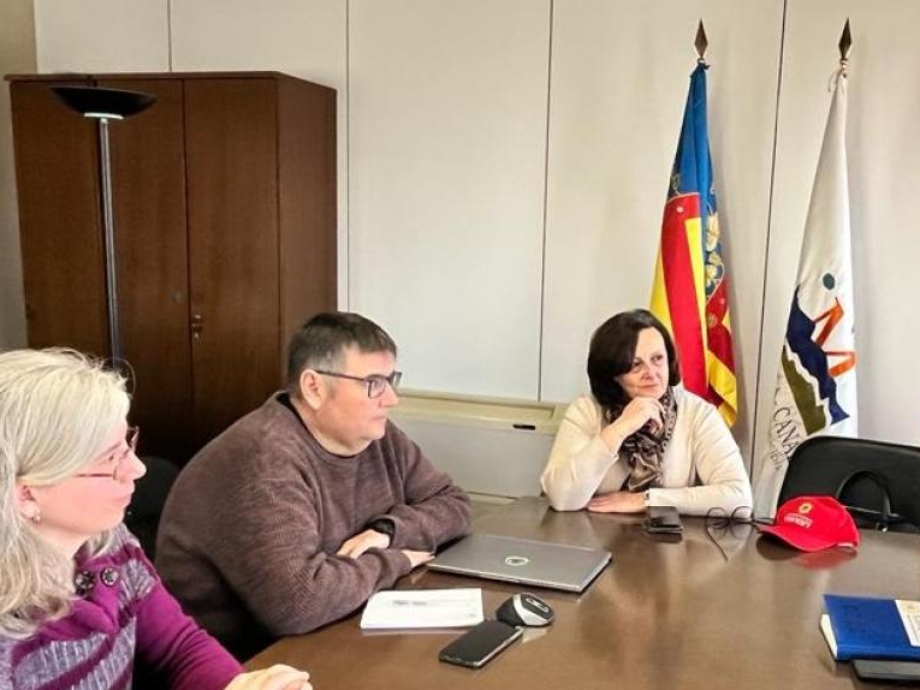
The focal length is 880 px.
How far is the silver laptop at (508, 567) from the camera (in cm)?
186.8
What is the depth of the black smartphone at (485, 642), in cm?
146.7
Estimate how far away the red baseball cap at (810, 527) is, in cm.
206.1
